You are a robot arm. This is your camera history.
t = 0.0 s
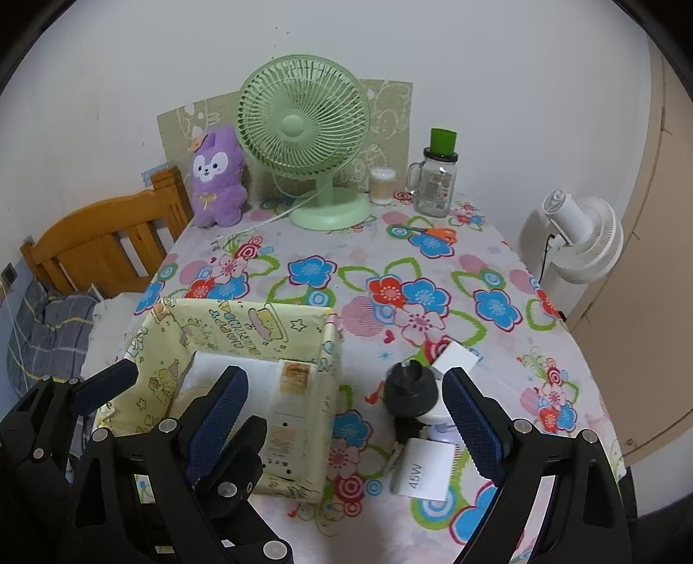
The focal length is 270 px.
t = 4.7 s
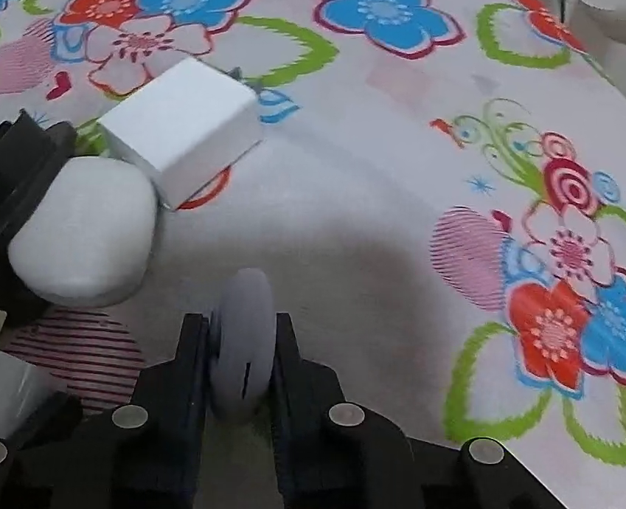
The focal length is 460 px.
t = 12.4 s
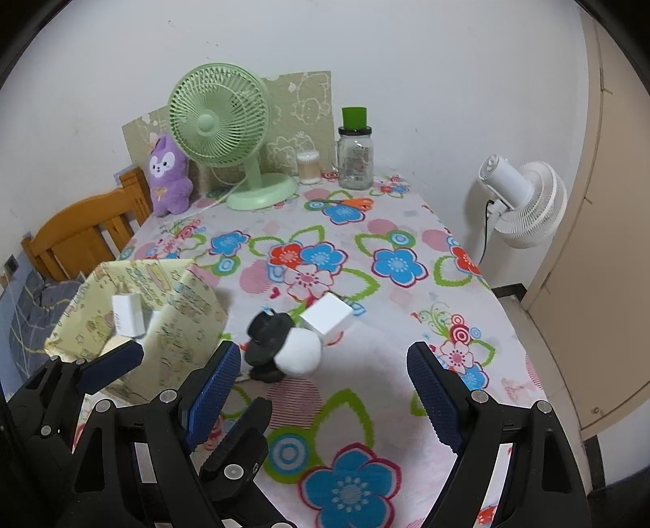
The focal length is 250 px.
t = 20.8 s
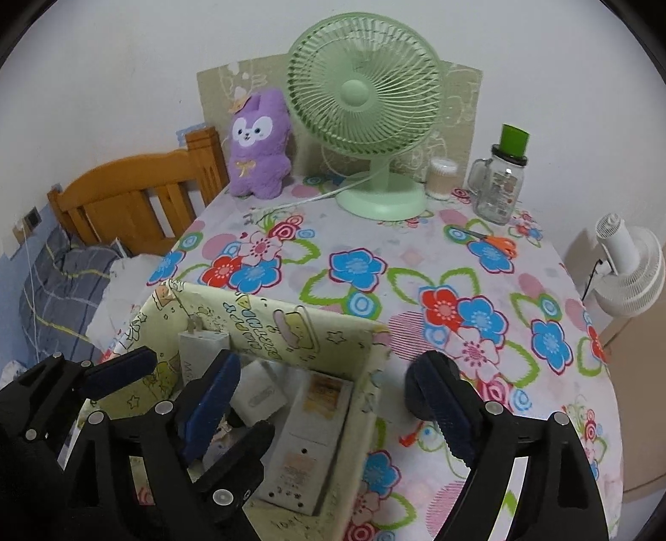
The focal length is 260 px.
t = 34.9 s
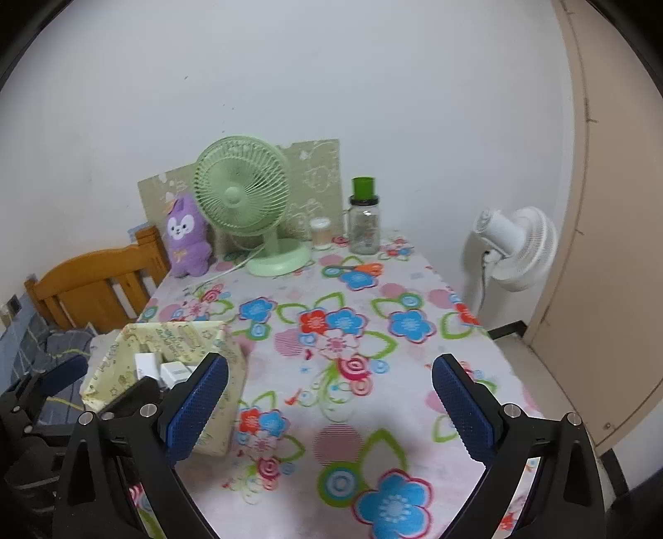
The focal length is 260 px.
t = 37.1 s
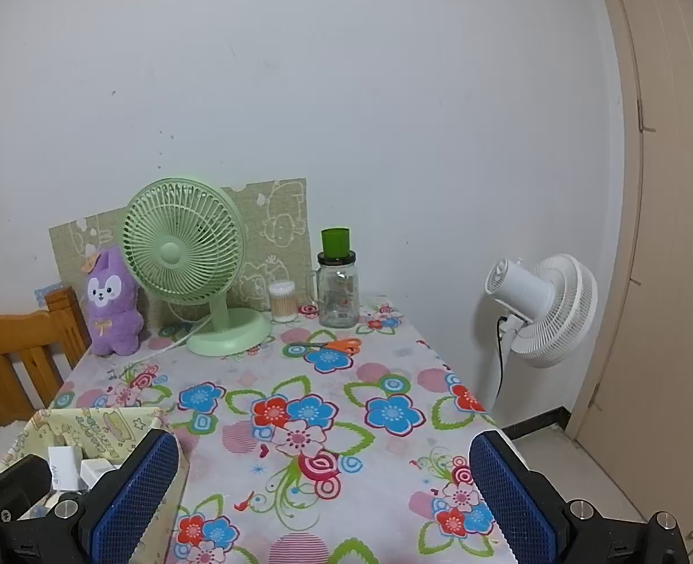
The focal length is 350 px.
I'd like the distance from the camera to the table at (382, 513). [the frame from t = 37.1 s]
From the look of it, the table at (382, 513) is 29.7 cm from the camera.
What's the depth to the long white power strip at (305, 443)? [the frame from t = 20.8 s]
The distance between the camera and the long white power strip at (305, 443) comes out to 16.7 cm.
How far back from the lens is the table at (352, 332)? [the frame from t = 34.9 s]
Relative to the camera, the table at (352, 332) sits at a depth of 41.5 cm.
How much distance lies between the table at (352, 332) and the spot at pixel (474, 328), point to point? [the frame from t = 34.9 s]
The distance from the table at (352, 332) to the spot at pixel (474, 328) is 21.4 cm.
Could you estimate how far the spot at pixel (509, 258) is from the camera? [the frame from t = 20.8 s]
The depth of the spot at pixel (509, 258) is 35.6 cm.
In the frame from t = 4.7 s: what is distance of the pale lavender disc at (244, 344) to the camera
The picture puts the pale lavender disc at (244, 344) at a depth of 9.1 cm.
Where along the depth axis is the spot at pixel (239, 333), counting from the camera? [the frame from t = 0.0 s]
The spot at pixel (239, 333) is at a depth of 25.5 cm.
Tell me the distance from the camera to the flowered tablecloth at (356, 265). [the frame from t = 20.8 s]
From the look of it, the flowered tablecloth at (356, 265) is 34.5 cm from the camera.
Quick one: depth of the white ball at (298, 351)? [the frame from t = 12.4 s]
The white ball at (298, 351) lies at roughly 23.1 cm from the camera.
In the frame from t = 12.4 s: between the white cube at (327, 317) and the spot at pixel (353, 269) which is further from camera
In terms of distance to the camera, between the white cube at (327, 317) and the spot at pixel (353, 269) the larger belongs to the spot at pixel (353, 269).
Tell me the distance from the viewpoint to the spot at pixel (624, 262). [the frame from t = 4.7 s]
The distance from the camera to the spot at pixel (624, 262) is 14.8 cm.
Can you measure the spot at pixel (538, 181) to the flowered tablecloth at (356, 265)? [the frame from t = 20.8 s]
The spot at pixel (538, 181) and the flowered tablecloth at (356, 265) are 53.7 cm apart.
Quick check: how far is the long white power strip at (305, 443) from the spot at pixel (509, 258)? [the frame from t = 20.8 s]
distance from the long white power strip at (305, 443) to the spot at pixel (509, 258) is roughly 39.3 cm
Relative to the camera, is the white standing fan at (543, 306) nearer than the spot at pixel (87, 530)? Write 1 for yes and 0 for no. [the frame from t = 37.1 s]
0
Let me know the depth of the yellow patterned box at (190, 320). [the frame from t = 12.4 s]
The picture puts the yellow patterned box at (190, 320) at a depth of 21.9 cm.
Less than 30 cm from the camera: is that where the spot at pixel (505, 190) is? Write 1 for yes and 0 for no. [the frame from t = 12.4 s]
0
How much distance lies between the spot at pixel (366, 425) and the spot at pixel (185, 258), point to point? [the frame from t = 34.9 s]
From the spot at pixel (366, 425) to the spot at pixel (185, 258) it is 58.0 cm.
